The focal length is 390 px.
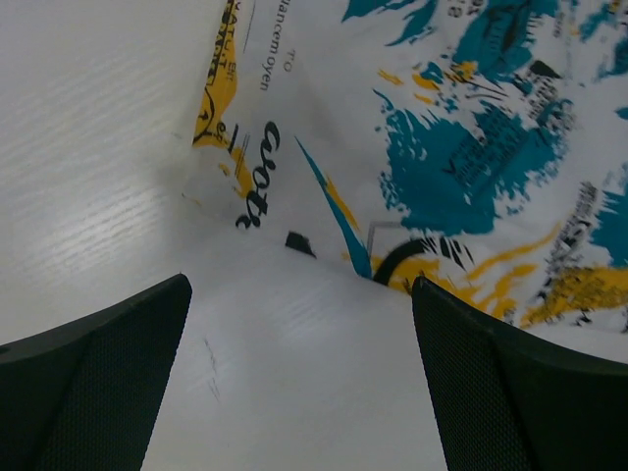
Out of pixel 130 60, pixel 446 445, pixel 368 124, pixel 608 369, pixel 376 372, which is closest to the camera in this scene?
pixel 608 369

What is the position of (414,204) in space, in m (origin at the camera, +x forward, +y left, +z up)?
(0.239, -0.062, 0.021)

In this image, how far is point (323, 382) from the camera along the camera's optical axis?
25.8cm

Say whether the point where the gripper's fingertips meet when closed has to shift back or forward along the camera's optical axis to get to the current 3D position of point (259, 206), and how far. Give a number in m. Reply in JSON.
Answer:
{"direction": "forward", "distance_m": 0.073}

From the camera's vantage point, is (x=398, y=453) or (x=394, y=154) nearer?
(x=394, y=154)

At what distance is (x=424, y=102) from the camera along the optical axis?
227mm

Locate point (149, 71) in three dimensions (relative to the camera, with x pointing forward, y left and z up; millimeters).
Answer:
(195, 84, 86)

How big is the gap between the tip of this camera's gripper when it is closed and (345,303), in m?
0.106

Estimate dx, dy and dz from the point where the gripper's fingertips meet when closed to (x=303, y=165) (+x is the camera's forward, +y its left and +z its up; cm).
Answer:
(7.4, 0.0, 5.9)

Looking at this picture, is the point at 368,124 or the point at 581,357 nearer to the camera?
the point at 581,357

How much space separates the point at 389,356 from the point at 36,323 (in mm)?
214

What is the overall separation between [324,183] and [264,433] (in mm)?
170

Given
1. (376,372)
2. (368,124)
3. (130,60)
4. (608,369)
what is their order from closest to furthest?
(608,369), (130,60), (368,124), (376,372)

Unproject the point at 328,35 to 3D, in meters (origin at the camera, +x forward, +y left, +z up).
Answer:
(0.211, -0.008, 0.112)

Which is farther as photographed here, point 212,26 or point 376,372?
point 376,372

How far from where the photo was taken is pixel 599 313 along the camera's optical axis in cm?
30.2

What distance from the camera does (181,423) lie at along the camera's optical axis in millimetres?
241

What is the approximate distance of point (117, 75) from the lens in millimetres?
192

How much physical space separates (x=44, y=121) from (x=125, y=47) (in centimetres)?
5.4

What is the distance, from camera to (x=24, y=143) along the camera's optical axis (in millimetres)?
189

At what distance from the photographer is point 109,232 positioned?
0.207 m

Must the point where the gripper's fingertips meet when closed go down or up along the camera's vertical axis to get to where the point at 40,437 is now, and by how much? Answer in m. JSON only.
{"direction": "down", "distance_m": 0.019}

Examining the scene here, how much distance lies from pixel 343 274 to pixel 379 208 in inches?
1.83

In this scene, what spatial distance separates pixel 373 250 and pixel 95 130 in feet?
0.554

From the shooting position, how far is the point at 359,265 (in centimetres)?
24.5

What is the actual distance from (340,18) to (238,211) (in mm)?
121

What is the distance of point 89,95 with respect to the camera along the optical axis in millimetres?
191
